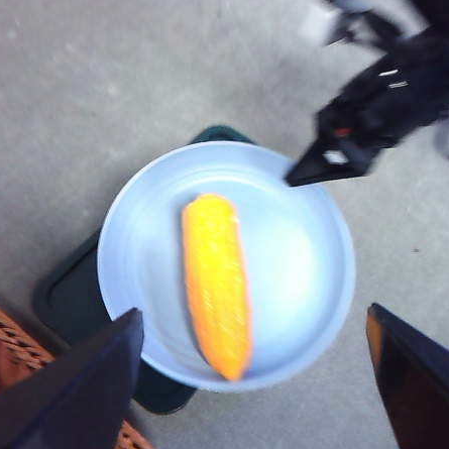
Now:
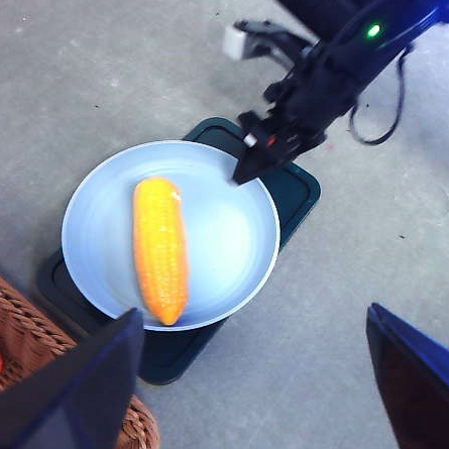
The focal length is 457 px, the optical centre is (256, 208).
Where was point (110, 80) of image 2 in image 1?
[108, 86]
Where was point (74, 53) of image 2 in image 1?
[70, 59]
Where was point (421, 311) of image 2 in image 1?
[438, 330]
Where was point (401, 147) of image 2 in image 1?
[413, 154]
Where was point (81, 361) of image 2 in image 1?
on the gripper
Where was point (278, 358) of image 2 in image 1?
[289, 384]
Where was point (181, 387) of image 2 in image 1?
[186, 417]
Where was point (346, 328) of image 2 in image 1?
[359, 350]
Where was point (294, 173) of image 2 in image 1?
hidden
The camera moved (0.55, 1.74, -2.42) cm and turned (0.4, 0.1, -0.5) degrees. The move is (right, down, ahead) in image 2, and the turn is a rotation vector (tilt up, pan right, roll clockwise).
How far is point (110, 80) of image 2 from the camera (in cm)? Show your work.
Match in image 1: (108, 86)
Lens distortion: small
Corrected for the turn = (108, 86) rotated by (-0.4, -0.1, 0.5) degrees = (108, 88)
Parallax in y = 88 - 80 = 8 px, too small to triangulate
Depth by eye ≈ 56.1 cm
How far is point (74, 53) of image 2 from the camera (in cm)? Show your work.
Match in image 1: (70, 59)
Lens distortion: small
Corrected for the turn = (70, 59) rotated by (-0.4, -0.1, 0.5) degrees = (71, 61)
Parallax in y = 61 - 53 = 8 px, too small to triangulate
Depth by eye ≈ 57.6 cm
